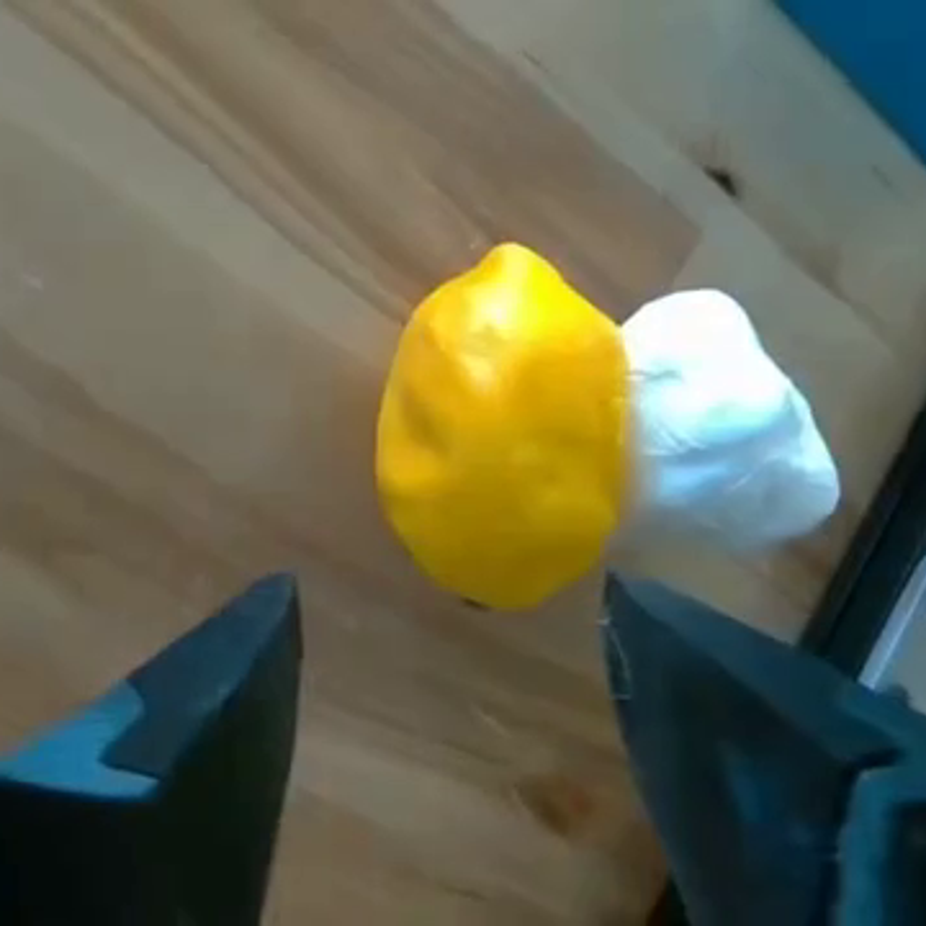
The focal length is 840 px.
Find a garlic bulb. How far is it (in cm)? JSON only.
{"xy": [729, 423], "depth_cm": 17.3}
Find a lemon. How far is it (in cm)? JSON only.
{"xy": [500, 430], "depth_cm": 15.8}
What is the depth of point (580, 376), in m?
0.16
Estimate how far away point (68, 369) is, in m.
0.17
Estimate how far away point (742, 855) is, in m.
0.07
